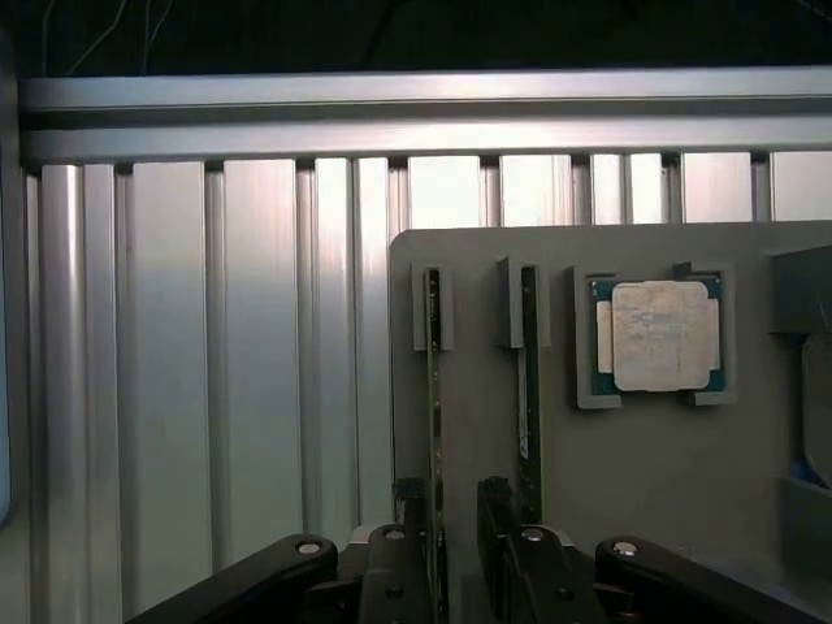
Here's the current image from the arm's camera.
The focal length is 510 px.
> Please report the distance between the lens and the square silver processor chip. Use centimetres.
Maybe 20.0 cm.
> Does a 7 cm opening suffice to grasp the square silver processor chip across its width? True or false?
true
